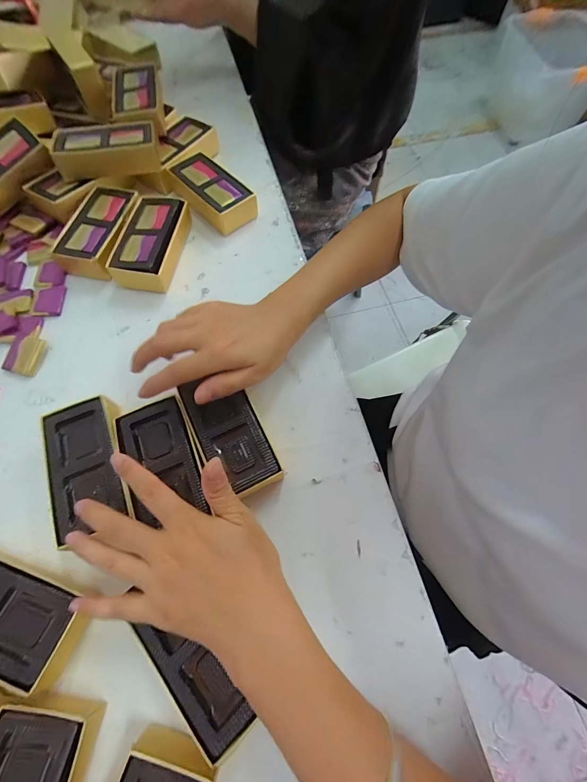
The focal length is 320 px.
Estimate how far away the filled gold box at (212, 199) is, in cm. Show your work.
Endpoints: (179, 162), (247, 223)
Actual size ≈ 11.7 cm
Apparent size = sqrt((247 - 179)^2 + (223 - 162)^2) = 91 px
Depth = focal length * actual size / apparent size = 320 * 11.7 / 91 = 41.1 cm
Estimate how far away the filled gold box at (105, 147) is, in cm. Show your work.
Endpoints: (50, 154), (159, 148)
Actual size ≈ 13.3 cm
Apparent size = sqrt((159 - 50)^2 + (154 - 148)^2) = 109 px
Depth = focal length * actual size / apparent size = 320 * 13.3 / 109 = 39.0 cm
